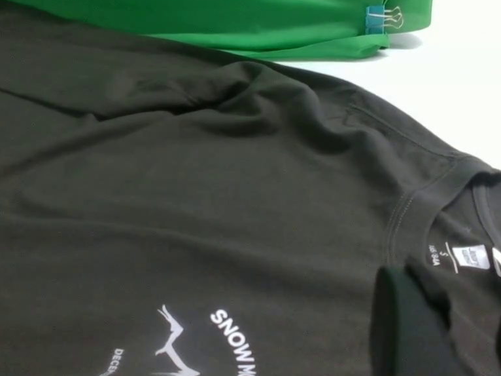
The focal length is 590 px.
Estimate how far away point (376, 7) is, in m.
0.697
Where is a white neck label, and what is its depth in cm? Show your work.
Location: (471, 257)
Endpoints: (455, 259), (488, 257)
Size in the image = √((488 − 455)² + (259 − 257)²) = 33 px
Real size ≈ 2.0 cm
Distance from the camera = focal length × real size / size in the image = 590 × 2.0 / 33 = 35.8 cm
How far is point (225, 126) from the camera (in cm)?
50.8
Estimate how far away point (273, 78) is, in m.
0.542
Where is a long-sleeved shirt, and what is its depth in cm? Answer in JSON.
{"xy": [137, 168], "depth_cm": 46.0}
